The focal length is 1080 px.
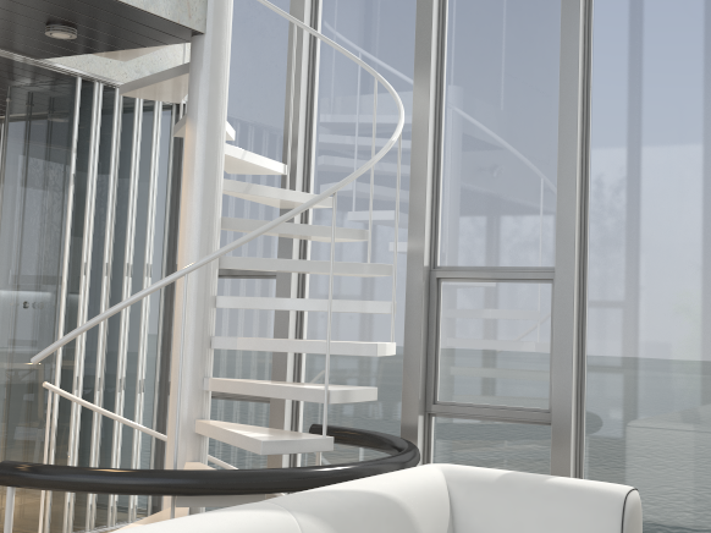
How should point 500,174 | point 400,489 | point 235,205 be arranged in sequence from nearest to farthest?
point 400,489 < point 500,174 < point 235,205

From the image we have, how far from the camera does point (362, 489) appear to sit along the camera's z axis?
395 cm

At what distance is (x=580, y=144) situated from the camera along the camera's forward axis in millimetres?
5789

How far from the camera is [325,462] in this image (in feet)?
21.6

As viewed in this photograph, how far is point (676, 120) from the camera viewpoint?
18.3 ft

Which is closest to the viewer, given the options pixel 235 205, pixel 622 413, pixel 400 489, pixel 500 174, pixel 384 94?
pixel 400 489

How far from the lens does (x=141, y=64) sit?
22.5ft

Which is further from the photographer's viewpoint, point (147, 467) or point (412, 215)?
point (147, 467)

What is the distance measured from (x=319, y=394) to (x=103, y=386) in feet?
7.68

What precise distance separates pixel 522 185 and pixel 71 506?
3.20 meters

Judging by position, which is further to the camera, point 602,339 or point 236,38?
point 236,38

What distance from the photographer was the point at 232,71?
7165 millimetres

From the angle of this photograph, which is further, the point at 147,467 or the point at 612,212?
the point at 147,467

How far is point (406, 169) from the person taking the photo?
642 centimetres

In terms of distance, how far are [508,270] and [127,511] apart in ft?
9.34

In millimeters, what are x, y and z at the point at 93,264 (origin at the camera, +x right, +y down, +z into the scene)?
(-1583, -16, 6722)

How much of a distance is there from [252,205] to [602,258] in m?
2.38

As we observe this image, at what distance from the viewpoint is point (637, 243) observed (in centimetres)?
565

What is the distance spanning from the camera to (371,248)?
6.52m

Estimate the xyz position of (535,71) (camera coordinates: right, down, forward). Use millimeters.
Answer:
(1017, -1100, 6019)

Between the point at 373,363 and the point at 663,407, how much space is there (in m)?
1.76

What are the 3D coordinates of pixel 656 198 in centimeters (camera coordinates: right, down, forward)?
(159, -36, 561)

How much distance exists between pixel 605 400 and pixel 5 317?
358 cm
